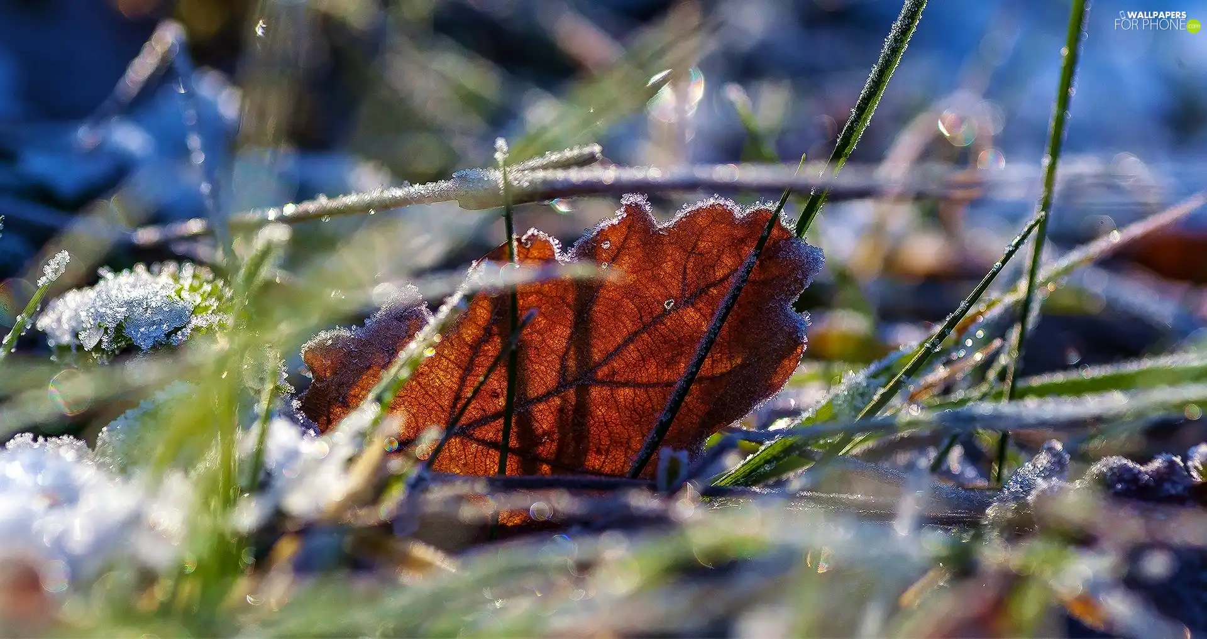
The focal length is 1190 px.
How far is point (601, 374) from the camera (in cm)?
15.1
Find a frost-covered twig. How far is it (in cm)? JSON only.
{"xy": [629, 183], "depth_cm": 15.1}
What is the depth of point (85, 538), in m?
0.109
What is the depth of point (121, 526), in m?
0.109
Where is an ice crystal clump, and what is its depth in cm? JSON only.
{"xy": [136, 309], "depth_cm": 14.8}
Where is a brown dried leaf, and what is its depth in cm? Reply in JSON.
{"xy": [591, 345], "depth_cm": 15.0}
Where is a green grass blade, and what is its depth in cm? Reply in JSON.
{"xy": [512, 311], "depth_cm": 14.0}
